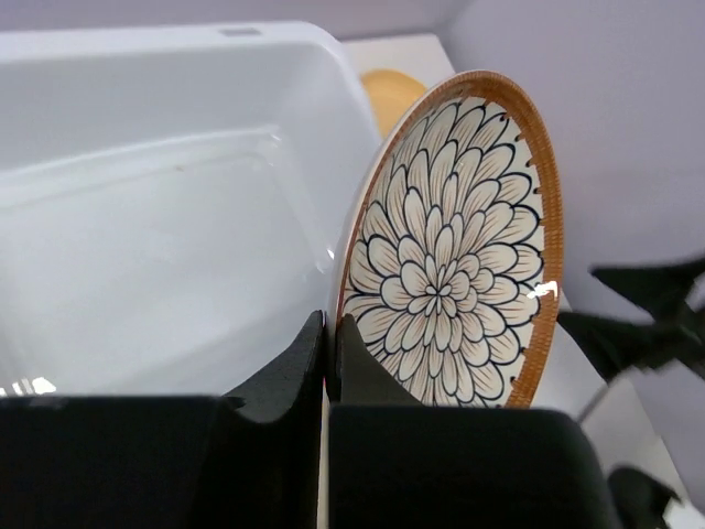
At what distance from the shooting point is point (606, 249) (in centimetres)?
72.5

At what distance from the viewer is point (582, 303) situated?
0.79 metres

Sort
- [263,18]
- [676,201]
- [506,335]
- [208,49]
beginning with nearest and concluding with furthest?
[506,335]
[208,49]
[263,18]
[676,201]

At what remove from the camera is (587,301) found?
2.574 ft

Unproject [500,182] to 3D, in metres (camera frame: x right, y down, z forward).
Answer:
(0.078, -0.044, 0.225)

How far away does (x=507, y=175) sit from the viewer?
0.741 feet

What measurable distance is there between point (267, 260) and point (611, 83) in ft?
1.85

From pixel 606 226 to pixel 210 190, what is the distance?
62.4 centimetres

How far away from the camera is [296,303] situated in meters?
0.50

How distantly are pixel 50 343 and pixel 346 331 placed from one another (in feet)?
1.22

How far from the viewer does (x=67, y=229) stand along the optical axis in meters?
0.41

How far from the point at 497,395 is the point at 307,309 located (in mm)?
310

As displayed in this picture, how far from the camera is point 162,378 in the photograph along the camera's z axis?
1.365ft

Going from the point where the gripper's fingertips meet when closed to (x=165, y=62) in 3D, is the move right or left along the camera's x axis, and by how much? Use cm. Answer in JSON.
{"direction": "left", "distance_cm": 14.9}

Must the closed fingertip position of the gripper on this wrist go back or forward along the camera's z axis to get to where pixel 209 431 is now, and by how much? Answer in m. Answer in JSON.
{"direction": "back", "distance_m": 0.115}

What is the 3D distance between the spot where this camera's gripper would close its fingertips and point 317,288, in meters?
0.38

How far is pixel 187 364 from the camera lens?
0.43m

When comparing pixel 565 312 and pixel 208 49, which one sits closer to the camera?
pixel 208 49

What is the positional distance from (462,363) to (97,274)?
14.06 inches

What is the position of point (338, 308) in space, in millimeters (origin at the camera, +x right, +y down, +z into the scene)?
(-4, 13, 133)

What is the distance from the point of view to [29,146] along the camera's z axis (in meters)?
0.38

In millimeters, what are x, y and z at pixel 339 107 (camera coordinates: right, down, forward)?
(-12, -170, 459)

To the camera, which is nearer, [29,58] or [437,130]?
[437,130]

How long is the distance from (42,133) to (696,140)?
0.77 m

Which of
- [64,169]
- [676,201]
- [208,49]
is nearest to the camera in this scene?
[208,49]

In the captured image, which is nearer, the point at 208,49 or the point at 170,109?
the point at 208,49

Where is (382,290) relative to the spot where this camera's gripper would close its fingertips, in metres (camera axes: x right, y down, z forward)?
(0.019, -0.008, 0.031)
